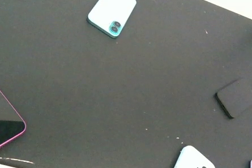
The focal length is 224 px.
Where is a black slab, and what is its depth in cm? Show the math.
Pixel: (237, 97)
Edges: (230, 83), (246, 109)
Apparent span = √((246 − 230)² + (109 − 83)²) = 31 px
Real span ≈ 7.5 cm
Depth = focal length × real span ÷ apparent span = 224 × 7.5 ÷ 31 = 54.2 cm
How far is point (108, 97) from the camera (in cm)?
38.0
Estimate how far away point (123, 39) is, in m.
0.452
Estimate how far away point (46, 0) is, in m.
0.403
